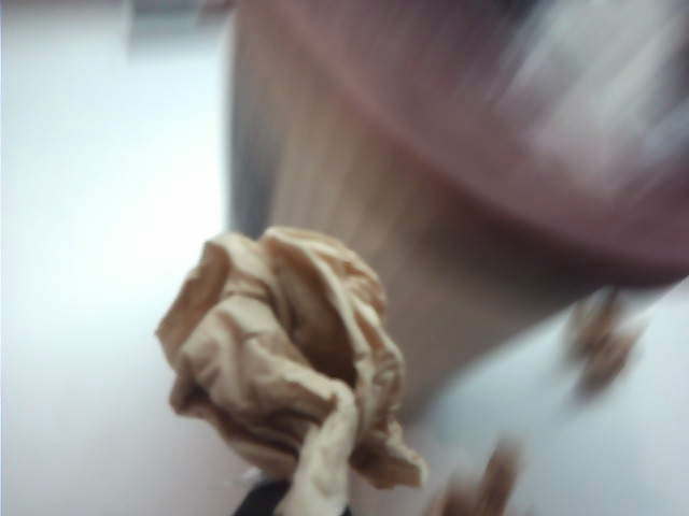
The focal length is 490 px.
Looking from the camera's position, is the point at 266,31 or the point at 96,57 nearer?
the point at 266,31

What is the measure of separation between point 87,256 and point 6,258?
0.048 meters

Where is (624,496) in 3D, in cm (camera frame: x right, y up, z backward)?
(20.5, -17.9, -37.0)

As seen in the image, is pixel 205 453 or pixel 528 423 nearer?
pixel 205 453

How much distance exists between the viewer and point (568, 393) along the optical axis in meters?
0.399

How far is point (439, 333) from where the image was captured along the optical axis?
191 millimetres

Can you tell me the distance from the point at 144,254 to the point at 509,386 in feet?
0.964

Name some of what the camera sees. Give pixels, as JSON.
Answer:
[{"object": "trash can", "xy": [452, 205]}]

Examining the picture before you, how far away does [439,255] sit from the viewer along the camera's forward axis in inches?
5.62

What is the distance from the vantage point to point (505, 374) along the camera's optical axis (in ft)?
1.283

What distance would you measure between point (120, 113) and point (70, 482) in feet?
0.893

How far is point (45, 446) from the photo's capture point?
28.2 cm

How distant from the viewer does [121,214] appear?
0.358 m

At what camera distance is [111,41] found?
0.423 m

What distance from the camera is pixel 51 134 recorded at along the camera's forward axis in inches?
14.53

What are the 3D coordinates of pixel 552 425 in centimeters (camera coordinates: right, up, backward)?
(15.5, -12.9, -38.2)

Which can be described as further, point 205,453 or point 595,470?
point 595,470

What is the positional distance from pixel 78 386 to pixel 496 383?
11.59 inches
